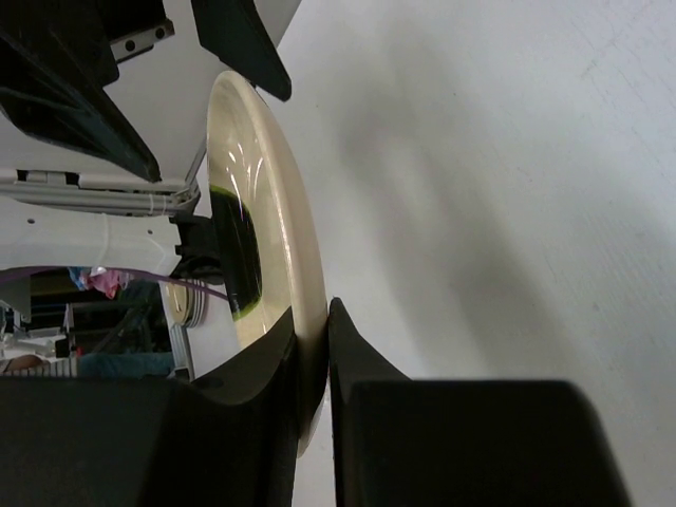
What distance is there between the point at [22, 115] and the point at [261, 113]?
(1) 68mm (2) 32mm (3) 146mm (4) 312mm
(3) 146mm
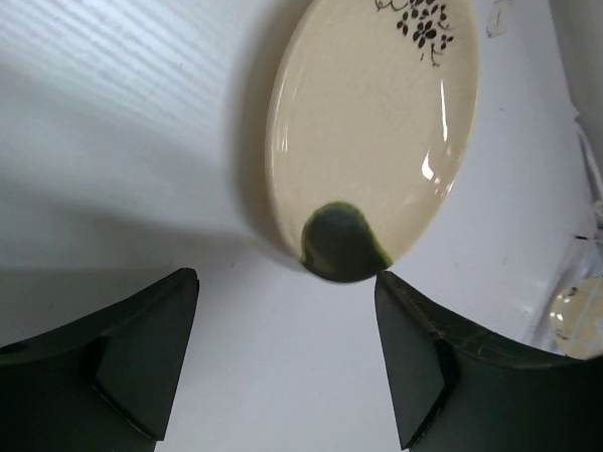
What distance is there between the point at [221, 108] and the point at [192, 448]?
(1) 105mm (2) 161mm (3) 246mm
(2) 161mm
